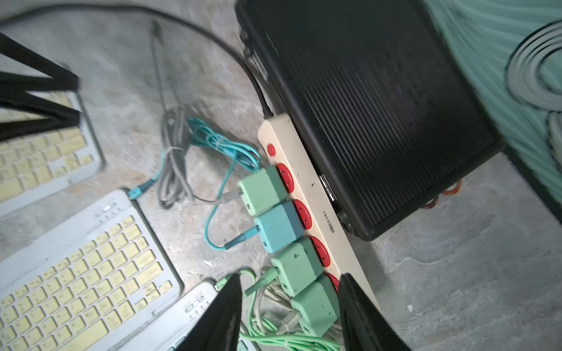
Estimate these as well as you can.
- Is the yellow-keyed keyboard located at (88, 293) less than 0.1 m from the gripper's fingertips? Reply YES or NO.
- NO
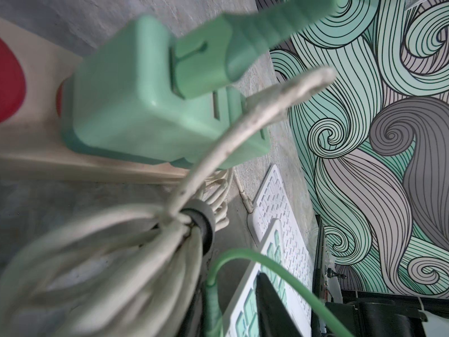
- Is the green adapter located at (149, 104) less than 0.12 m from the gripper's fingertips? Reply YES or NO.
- YES
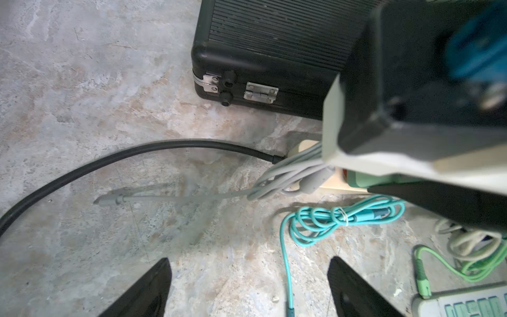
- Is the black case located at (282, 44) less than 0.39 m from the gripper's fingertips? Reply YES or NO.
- YES
